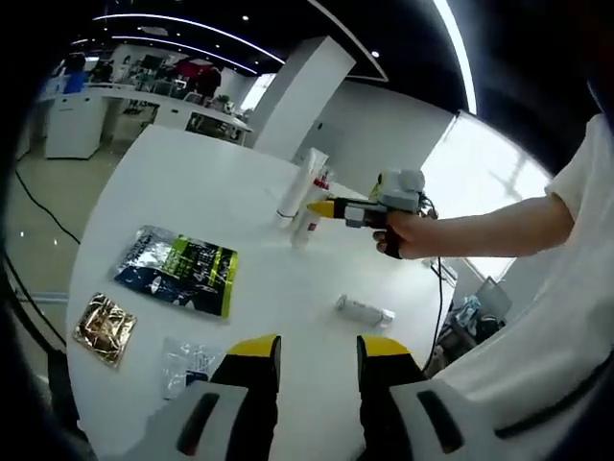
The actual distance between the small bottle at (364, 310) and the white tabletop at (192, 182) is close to 449mm.
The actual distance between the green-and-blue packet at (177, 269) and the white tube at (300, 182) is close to 277mm.
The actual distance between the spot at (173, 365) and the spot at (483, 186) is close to 2913mm.
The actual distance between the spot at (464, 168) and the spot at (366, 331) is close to 2708mm.
